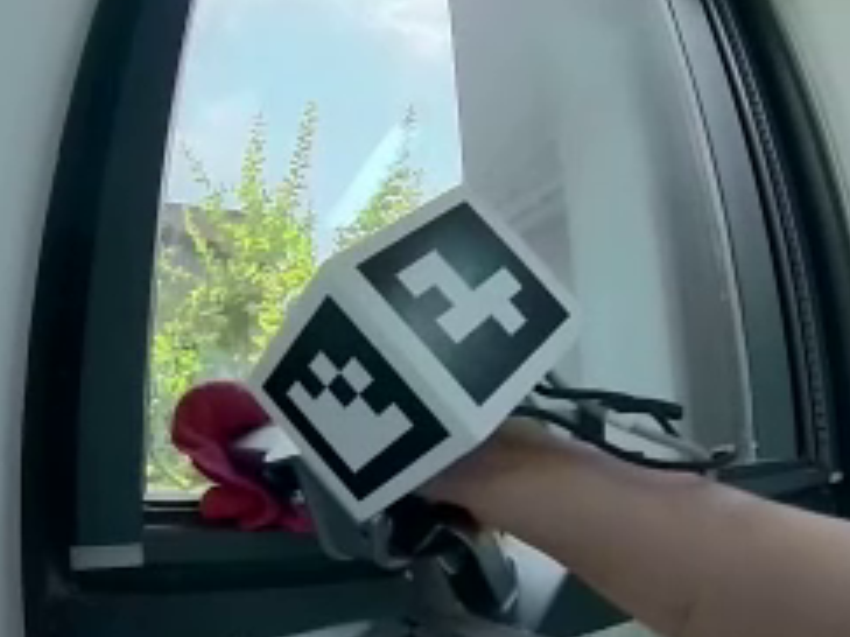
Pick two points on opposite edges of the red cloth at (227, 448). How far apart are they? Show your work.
Physical span: about 8.1 cm
Endpoints: (202, 387), (261, 530)
Span in pixels = sqrt((261 - 202)^2 + (530 - 387)^2) = 155 px
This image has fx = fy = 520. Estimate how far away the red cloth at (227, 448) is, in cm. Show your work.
Depth = focal length * physical span / span in pixels = 520 * 8.1 / 155 = 27.2 cm
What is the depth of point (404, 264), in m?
0.145
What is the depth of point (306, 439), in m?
0.169
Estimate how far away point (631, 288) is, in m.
0.568
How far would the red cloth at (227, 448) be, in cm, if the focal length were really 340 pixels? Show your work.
Depth = focal length * physical span / span in pixels = 340 * 8.1 / 155 = 17.8 cm
